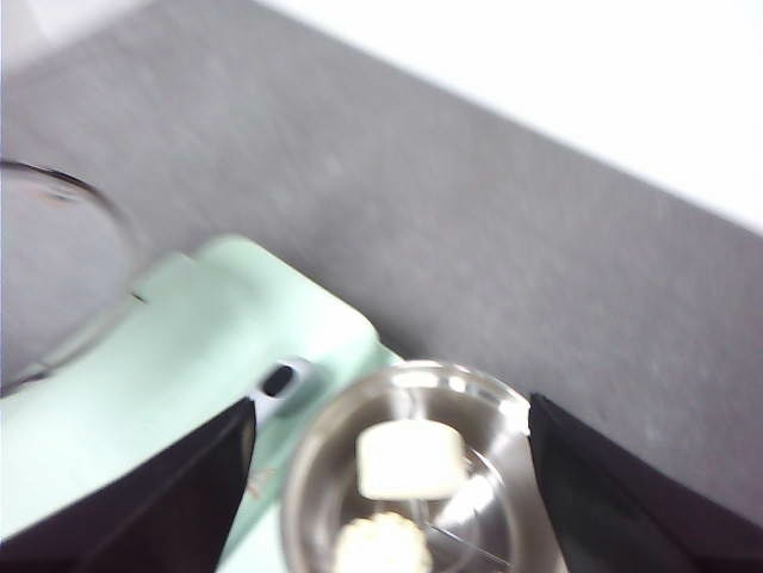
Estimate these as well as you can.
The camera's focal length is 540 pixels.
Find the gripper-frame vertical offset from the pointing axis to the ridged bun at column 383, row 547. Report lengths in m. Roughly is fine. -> Down 0.15 meters.
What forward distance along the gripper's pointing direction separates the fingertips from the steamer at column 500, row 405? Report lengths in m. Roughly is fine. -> Roughly 0.15 meters.
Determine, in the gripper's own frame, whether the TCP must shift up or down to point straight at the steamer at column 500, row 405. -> Down.
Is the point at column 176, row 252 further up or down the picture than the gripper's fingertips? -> Up.
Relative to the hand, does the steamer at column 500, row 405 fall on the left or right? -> Right.
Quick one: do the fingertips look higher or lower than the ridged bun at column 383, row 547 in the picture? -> Higher.
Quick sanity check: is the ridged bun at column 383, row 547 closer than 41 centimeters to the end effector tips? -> Yep.
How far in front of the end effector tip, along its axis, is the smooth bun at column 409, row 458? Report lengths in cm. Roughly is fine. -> Roughly 14 centimeters.
